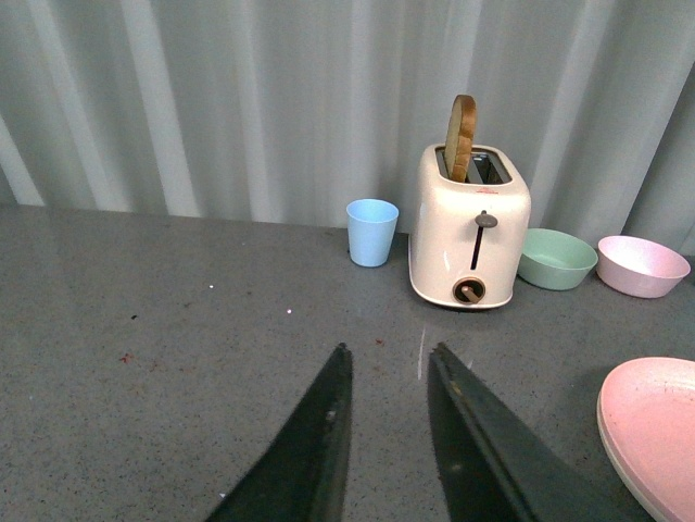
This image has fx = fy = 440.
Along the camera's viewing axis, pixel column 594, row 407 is 44.6 centimetres out.
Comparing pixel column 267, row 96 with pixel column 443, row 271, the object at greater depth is pixel column 267, row 96.
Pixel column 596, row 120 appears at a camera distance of 65.7 centimetres.
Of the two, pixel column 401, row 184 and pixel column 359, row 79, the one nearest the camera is pixel column 359, row 79.
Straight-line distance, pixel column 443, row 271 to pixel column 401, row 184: 25.7 centimetres.
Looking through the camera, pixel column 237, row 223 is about 77.5 centimetres away.
